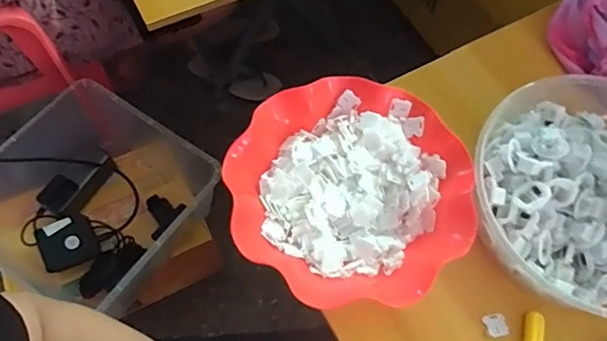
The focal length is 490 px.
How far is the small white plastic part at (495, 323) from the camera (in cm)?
45.9
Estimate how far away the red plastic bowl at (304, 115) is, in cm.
47.4
